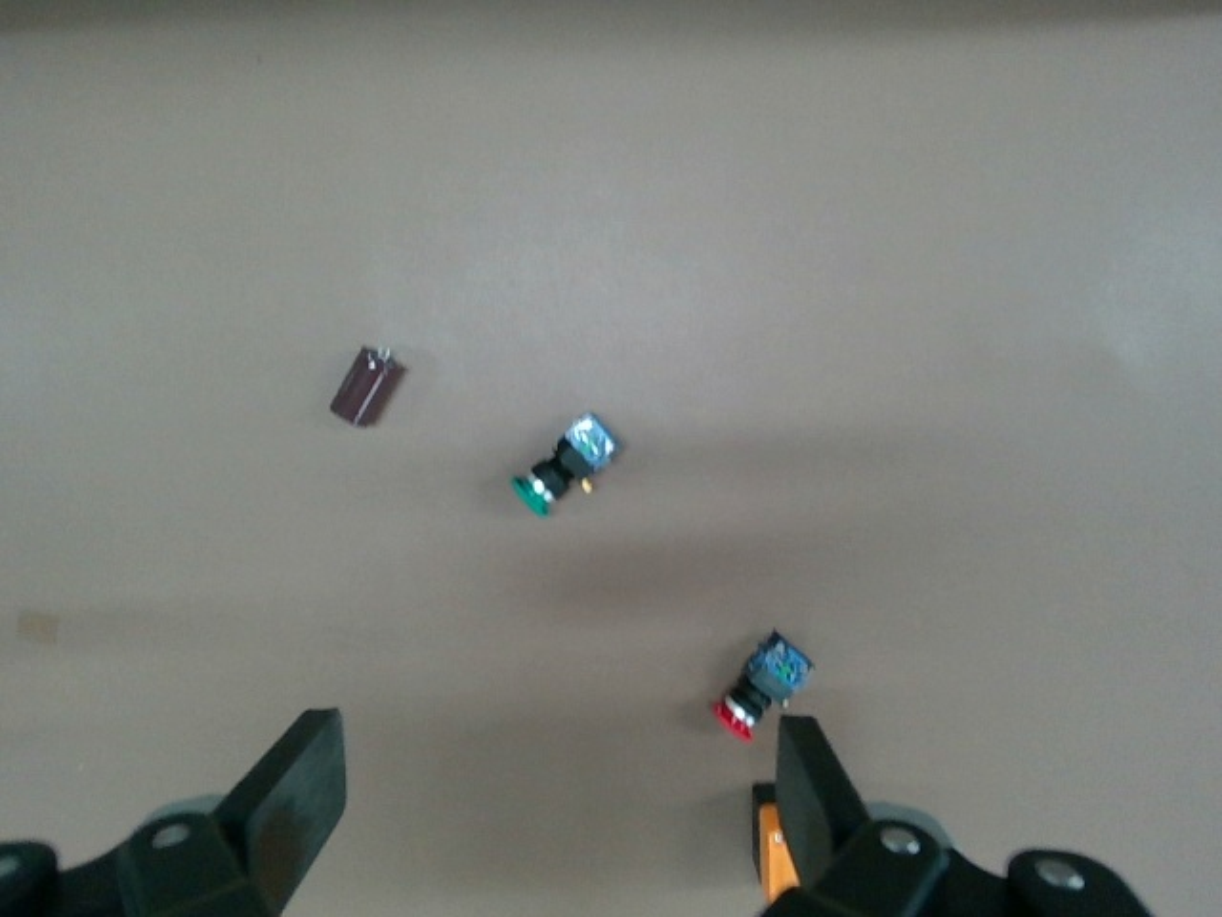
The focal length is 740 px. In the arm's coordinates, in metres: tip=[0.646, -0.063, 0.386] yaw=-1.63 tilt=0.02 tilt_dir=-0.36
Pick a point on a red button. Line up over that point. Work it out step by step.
Red button: pixel (758, 686)
Where the gripper would land: (593, 490)
Gap right in the image ≈ 0.120 m
Gap up in the image ≈ -0.145 m
Image right, in the arm's axes = (cos(yaw), sin(yaw)) = (cos(-1.63), sin(-1.63)) = (-0.059, -0.998)
Image up, in the arm's axes = (-sin(yaw), cos(yaw)) = (0.998, -0.059)
Move = gap right · image right + gap up · image up = 0.120 · (-0.059, -0.998) + (-0.145) · (0.998, -0.059) = (-0.152, -0.111) m
Target = tip + move = (0.646, -0.063) + (-0.152, -0.111) = (0.494, -0.174) m
Length of the move = √((-0.152)² + (-0.111)²) = 0.188 m
Lined up before moving (within 0.02 m)? 0.188 ≥ 0.02, so no
